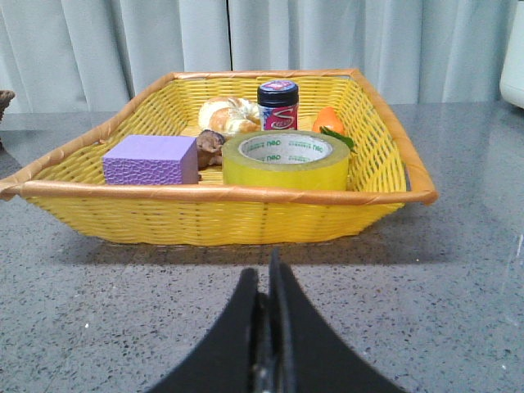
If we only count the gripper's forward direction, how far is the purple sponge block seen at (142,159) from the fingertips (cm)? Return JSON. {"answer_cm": 20.6}
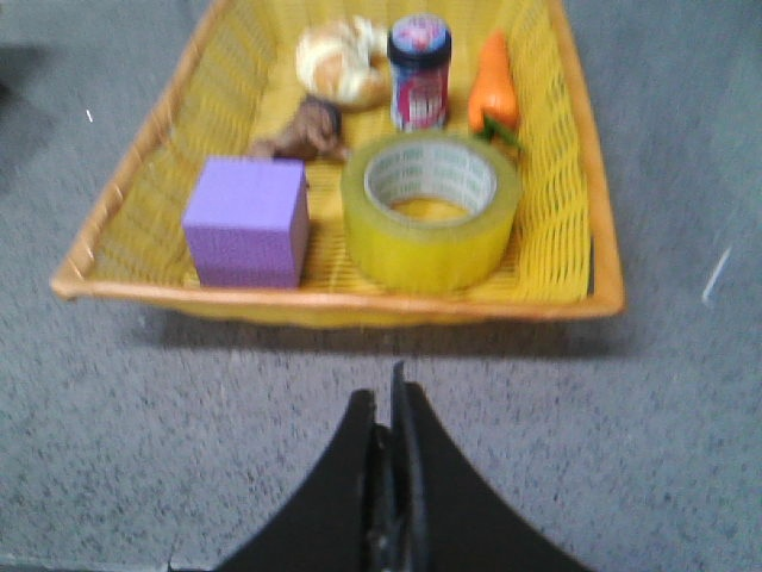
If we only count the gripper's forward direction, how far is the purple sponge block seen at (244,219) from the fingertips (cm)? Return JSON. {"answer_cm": 22.0}
